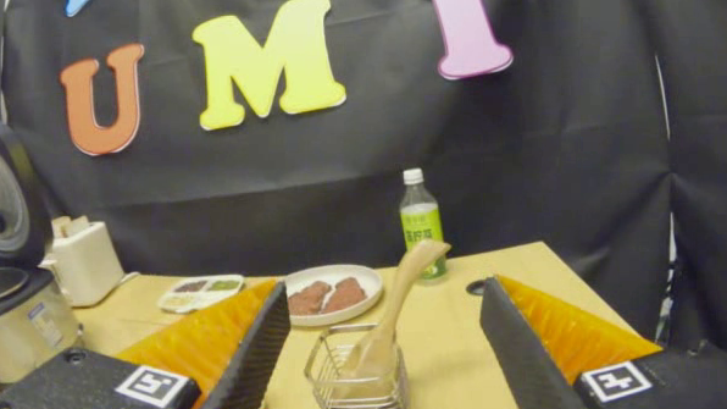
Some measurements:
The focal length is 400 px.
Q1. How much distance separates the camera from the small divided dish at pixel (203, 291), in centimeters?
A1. 72.2 cm

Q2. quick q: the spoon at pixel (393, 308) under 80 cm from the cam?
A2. yep

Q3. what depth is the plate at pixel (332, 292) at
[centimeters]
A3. 66.2 cm

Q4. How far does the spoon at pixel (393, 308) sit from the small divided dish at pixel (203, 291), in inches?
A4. 20.4 in

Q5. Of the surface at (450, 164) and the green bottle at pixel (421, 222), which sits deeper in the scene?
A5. the surface at (450, 164)

